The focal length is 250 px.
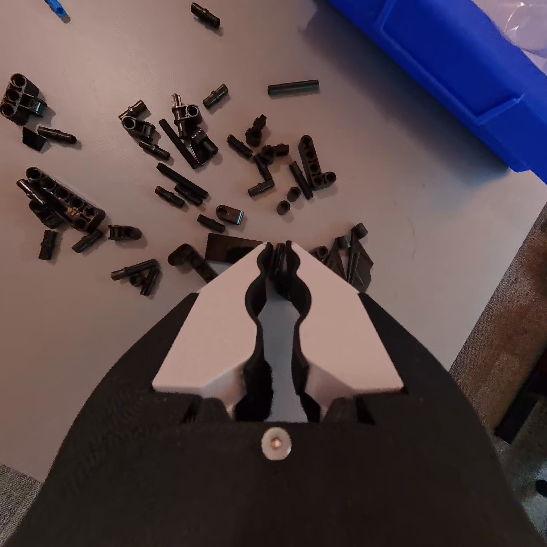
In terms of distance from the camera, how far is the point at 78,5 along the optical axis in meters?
0.14

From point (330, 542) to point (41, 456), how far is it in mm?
185

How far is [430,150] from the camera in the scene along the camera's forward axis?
164 millimetres

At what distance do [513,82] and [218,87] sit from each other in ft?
0.49

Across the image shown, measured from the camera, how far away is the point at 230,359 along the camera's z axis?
71 mm

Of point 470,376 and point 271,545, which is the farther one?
point 470,376

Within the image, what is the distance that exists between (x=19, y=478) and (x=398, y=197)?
1367 mm

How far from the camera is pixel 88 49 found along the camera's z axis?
14.0 cm

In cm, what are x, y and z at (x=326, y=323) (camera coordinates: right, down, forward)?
(1.7, 1.6, 8.2)

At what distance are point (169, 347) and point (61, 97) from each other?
0.16 m

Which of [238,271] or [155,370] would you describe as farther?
[238,271]

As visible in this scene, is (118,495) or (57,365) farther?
(57,365)

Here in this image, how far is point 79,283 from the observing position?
14.5 cm

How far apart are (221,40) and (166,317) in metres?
0.16

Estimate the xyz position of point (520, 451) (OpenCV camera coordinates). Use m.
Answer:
(1.035, 0.744, 1.048)

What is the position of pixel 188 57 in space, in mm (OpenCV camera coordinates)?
(-49, -125, 146)

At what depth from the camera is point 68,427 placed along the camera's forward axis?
14.8 cm

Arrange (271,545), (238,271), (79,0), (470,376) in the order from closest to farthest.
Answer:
(271,545), (238,271), (79,0), (470,376)

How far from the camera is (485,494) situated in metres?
0.05

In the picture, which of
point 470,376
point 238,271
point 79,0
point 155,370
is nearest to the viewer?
point 155,370

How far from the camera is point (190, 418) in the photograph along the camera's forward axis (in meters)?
0.06

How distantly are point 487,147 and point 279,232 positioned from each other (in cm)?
15.6

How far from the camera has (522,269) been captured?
3.258 ft
